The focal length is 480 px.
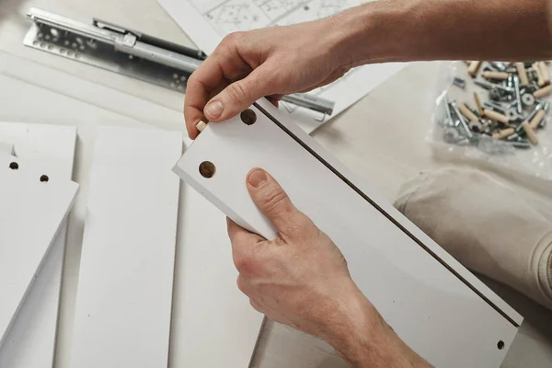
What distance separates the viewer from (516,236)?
0.75m

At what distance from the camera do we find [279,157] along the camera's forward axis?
599mm

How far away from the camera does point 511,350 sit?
0.81 meters

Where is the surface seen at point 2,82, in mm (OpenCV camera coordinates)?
(-469, -174, 824)

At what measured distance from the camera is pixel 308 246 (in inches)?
21.4

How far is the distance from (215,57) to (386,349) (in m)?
0.42

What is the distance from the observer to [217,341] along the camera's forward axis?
2.37ft

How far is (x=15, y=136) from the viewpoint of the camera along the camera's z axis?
76 centimetres

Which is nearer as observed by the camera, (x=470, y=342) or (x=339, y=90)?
(x=470, y=342)

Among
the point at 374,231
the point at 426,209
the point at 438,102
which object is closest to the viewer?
the point at 374,231

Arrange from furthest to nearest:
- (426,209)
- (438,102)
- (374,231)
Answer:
1. (438,102)
2. (426,209)
3. (374,231)

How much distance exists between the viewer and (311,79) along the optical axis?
0.65 m

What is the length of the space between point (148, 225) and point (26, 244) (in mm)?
169

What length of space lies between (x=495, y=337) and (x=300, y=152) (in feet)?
1.22

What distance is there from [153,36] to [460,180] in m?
0.60

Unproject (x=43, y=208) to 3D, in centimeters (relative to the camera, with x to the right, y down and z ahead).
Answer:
(-33, 4, 69)

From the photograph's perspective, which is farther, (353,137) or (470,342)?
(353,137)

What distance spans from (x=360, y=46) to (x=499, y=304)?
1.35 feet

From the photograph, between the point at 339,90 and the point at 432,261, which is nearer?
the point at 432,261

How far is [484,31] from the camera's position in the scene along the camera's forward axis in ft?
2.17

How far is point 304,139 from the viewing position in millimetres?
623

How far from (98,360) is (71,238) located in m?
0.19

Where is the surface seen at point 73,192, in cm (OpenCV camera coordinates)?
(-30, 1, 71)
